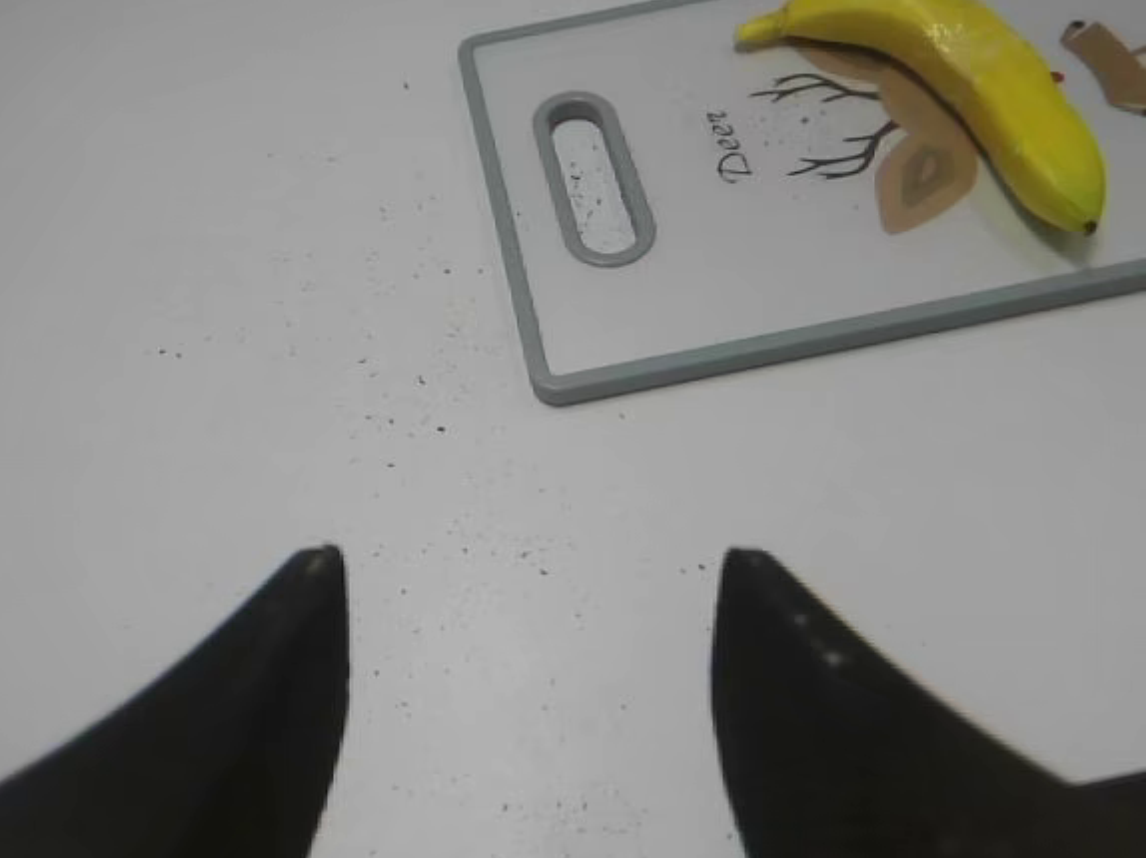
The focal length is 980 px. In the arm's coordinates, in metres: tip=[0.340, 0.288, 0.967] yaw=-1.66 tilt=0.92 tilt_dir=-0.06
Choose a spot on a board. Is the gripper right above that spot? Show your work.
Board: at (538, 340)
Going straight down, the gripper lands at: (551, 846)
Gap right in the image ≈ -0.003 m
Gap up in the image ≈ 0.187 m
Image right, in the arm's axes = (cos(yaw), sin(yaw)) = (cos(-1.66), sin(-1.66)) = (-0.089, -0.996)
Image up, in the arm's axes = (-sin(yaw), cos(yaw)) = (0.996, -0.089)
Move = gap right × image right + gap up × image up = -0.003 × (-0.089, -0.996) + 0.187 × (0.996, -0.089) = (0.187, -0.014) m
Goal = tip + move = (0.340, 0.288) + (0.187, -0.014) = (0.527, 0.274) m
Distance to move = √(0.187² + (-0.014)²) = 0.188 m
Lined up (within 0.02 m)? 0.188 ≥ 0.02, so no
